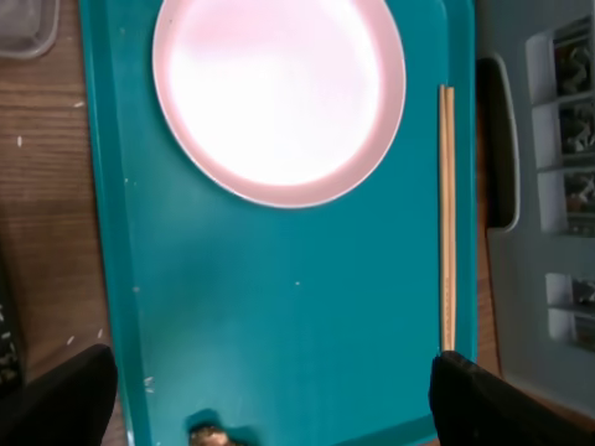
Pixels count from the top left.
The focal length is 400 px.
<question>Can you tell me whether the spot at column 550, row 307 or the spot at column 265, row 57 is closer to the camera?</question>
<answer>the spot at column 265, row 57</answer>
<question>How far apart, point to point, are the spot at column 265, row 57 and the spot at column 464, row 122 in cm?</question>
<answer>18.3 cm</answer>
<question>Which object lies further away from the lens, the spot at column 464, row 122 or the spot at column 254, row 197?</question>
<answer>the spot at column 464, row 122</answer>
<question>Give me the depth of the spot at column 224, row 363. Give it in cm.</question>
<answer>29.8 cm</answer>
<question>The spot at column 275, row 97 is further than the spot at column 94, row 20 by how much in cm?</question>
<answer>5.4 cm</answer>
